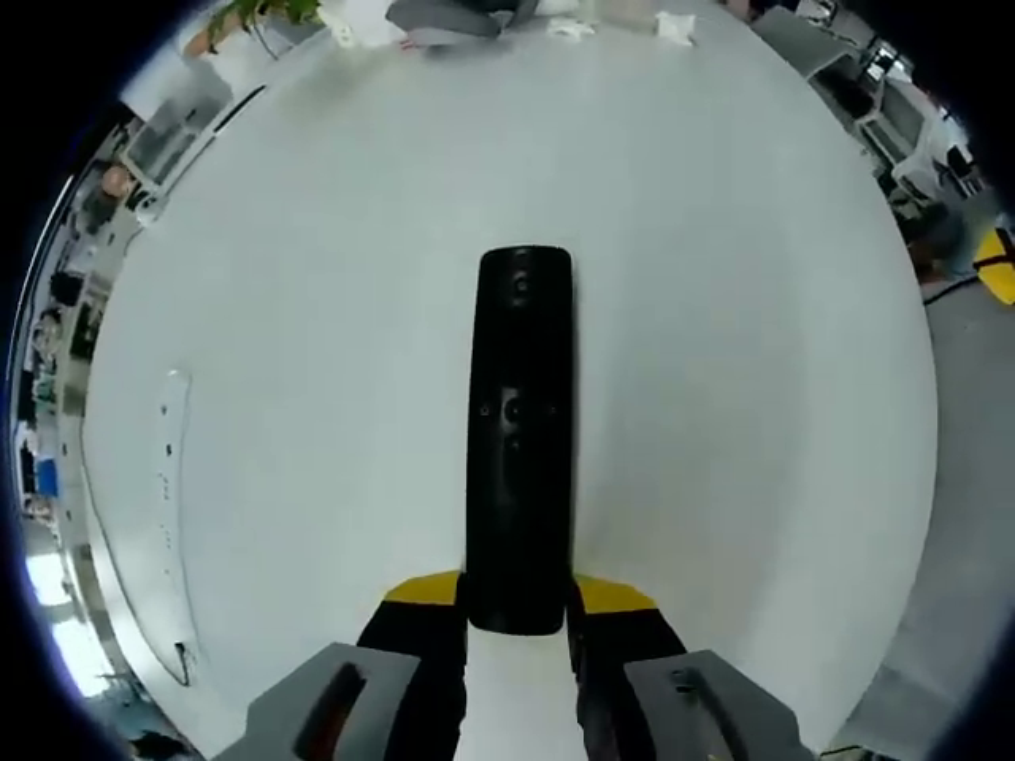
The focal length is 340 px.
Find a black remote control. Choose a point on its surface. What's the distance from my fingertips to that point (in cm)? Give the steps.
Where the fingertips would meet: at (518, 537), depth ≈ 12.4 cm
Black remote control: at (519, 436), depth ≈ 11.1 cm
Ahead = object depth − fingertip depth = 11.1 − 12.4 = -1.3 cm
Right of the fingertips ≈ 0.1 cm
Down from the fingertips ≈ -4.1 cm
Distance = √(ahead² + right² + down²) = √((-1.3)² + 0.1² + (-4.1)²) = 4.3 cm
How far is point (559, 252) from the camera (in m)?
0.118
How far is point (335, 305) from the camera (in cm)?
14.0
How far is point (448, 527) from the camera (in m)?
0.125
